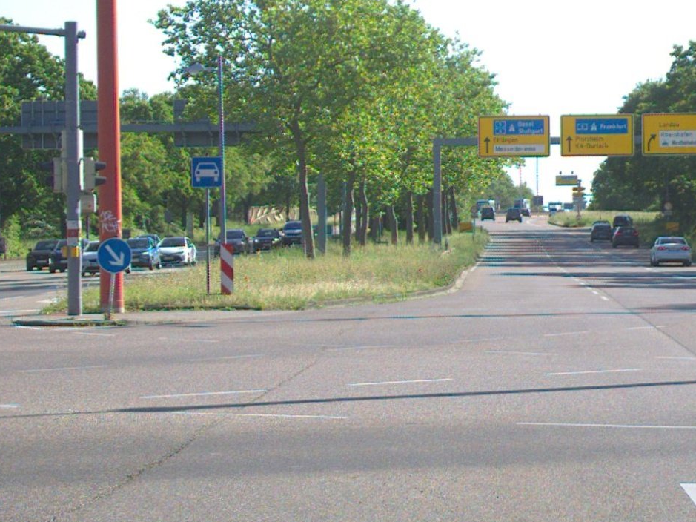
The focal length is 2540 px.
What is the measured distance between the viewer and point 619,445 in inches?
727

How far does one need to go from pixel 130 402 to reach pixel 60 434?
3412 mm

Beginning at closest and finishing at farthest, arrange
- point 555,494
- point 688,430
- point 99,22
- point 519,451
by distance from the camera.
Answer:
1. point 555,494
2. point 519,451
3. point 688,430
4. point 99,22

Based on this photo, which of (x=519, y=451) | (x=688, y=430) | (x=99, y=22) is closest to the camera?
(x=519, y=451)

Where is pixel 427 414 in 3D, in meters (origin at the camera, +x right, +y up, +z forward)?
(0.66, -1.26, 21.11)

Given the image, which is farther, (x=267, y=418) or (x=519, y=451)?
(x=267, y=418)

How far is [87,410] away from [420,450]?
4.77m

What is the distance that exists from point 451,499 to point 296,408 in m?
7.24

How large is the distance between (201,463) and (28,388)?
27.6 feet

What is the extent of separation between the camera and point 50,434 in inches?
763

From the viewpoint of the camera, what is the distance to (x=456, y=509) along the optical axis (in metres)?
14.2

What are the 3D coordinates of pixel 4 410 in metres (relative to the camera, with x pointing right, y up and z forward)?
(-2.94, -1.27, 22.00)

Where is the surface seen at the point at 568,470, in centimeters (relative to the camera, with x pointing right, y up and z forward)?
(143, -135, 1646)

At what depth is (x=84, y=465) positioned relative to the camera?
16845mm

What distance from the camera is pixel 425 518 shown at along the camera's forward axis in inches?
543

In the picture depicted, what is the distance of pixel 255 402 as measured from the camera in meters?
22.8

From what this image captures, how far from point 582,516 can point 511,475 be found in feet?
7.39

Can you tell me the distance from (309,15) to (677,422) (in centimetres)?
6030

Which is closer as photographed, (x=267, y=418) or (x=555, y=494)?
(x=555, y=494)

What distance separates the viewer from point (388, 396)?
2380 centimetres

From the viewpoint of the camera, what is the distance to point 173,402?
75.3ft

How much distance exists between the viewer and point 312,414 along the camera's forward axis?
2105 centimetres

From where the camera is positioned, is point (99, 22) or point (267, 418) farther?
point (99, 22)
